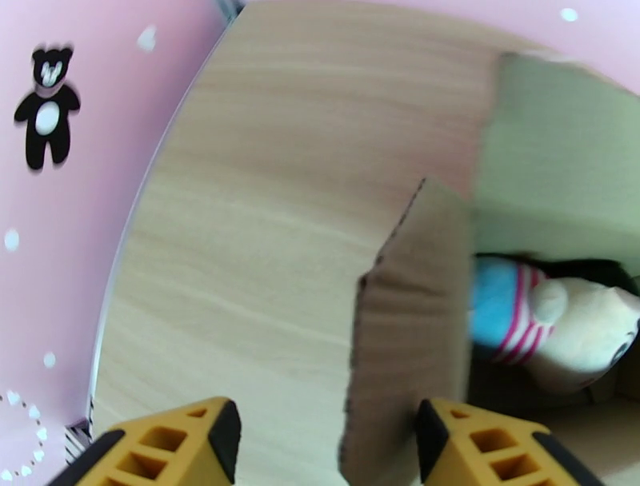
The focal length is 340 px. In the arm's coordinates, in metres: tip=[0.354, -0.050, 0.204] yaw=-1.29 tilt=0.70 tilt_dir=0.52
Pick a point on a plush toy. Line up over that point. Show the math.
Plush toy: pixel (561, 320)
Spot straight below the gripper: (371, 348)
Gap right in the picture ≈ 0.132 m
Gap up in the picture ≈ 0.018 m
Picture right, in the arm's axes = (cos(yaw), sin(yaw)) = (cos(-1.29), sin(-1.29)) = (0.277, -0.961)
Picture up, in the arm's axes = (-sin(yaw), cos(yaw)) = (0.961, 0.277)
Move = gap right × picture right + gap up × picture up = 0.132 × (0.277, -0.961) + 0.018 × (0.961, 0.277) = (0.054, -0.122) m
New position = tip + move = (0.354, -0.050) + (0.054, -0.122) = (0.408, -0.172) m
Distance to move = √(0.054² + (-0.122)²) = 0.133 m
Lined up to begin with (within 0.02 m)? 0.133 ≥ 0.02, so no
